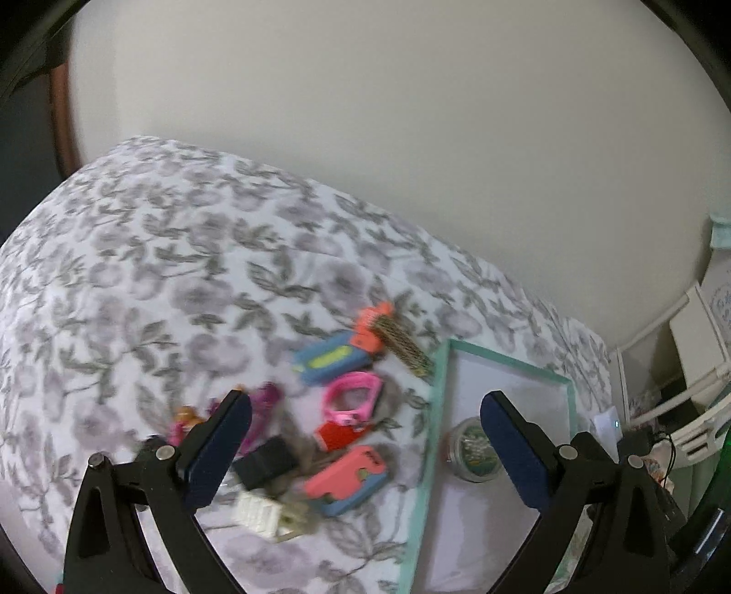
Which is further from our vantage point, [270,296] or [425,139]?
[425,139]

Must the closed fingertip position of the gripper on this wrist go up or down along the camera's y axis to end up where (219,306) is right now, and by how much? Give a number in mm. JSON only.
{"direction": "up", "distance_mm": 43}

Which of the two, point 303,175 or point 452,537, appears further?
point 303,175

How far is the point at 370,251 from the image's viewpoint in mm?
384

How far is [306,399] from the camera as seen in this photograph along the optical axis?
0.835 ft

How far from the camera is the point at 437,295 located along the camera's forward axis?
37.1 cm

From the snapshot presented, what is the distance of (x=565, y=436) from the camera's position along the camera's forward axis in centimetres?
29.2

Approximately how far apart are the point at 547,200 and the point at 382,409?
394mm

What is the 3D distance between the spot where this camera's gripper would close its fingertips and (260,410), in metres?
0.13

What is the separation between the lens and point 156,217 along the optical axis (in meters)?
0.32

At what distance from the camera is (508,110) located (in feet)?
0.92

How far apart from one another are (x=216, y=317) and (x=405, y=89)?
0.40m

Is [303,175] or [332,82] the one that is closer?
[332,82]

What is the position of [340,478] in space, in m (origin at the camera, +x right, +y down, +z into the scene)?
(-0.020, 0.137, 0.205)

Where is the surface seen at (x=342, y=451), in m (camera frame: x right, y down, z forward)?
(-0.020, 0.127, 0.237)

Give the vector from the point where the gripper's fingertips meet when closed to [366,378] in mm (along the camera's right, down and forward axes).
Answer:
(2, 27, 135)

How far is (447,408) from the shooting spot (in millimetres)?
285

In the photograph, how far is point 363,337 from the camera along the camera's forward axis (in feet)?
0.93

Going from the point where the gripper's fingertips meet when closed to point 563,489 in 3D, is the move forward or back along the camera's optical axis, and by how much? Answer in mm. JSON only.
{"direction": "back", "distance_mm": 83}

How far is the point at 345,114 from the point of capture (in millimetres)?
361

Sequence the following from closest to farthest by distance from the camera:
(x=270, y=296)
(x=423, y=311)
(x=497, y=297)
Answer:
(x=270, y=296), (x=423, y=311), (x=497, y=297)

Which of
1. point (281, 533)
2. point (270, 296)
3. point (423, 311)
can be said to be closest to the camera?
point (281, 533)

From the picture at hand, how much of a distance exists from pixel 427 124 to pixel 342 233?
0.21m

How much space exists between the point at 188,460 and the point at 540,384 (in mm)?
411

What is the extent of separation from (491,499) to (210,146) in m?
0.76

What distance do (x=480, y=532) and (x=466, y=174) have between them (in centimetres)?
47.5

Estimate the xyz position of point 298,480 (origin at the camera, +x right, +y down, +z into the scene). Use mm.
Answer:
(-58, 146, 211)
